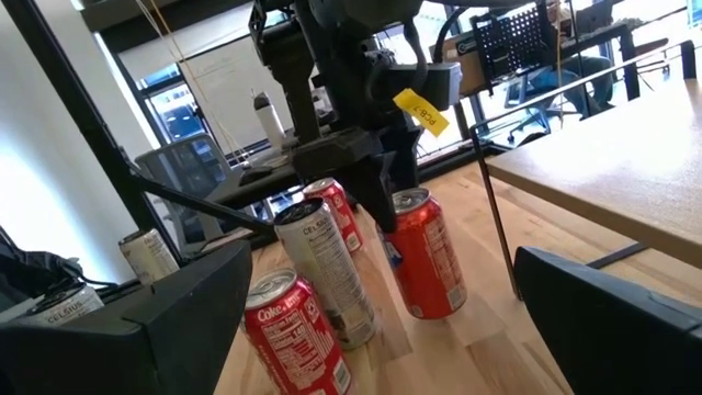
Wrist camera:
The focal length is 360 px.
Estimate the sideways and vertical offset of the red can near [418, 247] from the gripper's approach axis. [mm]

right by 43, down by 100

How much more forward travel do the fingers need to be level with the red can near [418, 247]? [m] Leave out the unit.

0.193

